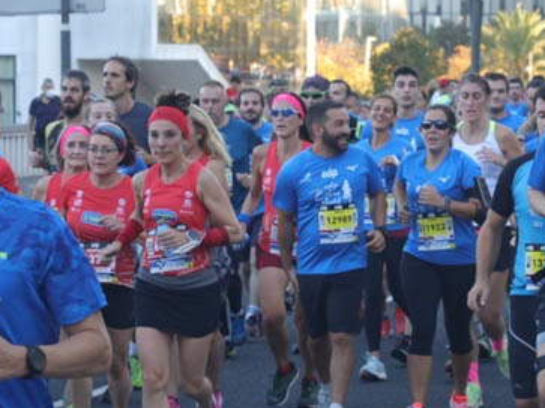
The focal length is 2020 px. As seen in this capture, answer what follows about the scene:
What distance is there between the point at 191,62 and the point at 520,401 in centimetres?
6635

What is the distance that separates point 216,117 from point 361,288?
17.6 ft

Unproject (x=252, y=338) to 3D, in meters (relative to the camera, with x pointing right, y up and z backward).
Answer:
(-0.16, -1.08, -16.36)

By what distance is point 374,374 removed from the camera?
44.1 feet

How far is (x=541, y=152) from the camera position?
29.3ft

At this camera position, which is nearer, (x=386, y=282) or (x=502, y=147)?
(x=502, y=147)

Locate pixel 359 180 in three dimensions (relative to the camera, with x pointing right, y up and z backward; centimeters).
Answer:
(49, 13, -1130)

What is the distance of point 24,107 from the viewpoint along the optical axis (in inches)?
2635

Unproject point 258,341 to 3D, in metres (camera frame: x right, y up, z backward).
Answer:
(-0.11, -1.10, -16.32)

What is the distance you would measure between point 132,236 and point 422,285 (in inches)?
74.1

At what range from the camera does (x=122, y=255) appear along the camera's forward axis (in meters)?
10.8

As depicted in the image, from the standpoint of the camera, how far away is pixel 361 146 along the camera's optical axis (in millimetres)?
11962

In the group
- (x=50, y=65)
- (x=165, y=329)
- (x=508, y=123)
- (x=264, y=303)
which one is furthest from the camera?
(x=50, y=65)

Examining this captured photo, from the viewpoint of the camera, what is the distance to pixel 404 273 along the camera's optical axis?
1155 cm

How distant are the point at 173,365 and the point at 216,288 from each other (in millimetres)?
448

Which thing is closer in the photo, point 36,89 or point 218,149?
point 218,149

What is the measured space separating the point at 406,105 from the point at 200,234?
5531 mm

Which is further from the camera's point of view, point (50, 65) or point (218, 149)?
point (50, 65)

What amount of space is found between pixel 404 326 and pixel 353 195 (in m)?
4.10

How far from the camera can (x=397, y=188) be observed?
12.1 metres

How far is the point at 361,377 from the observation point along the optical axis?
1361 cm

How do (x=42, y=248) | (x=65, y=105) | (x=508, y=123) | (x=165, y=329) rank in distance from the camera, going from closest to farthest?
1. (x=42, y=248)
2. (x=165, y=329)
3. (x=65, y=105)
4. (x=508, y=123)

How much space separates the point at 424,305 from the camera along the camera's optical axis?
1136 cm
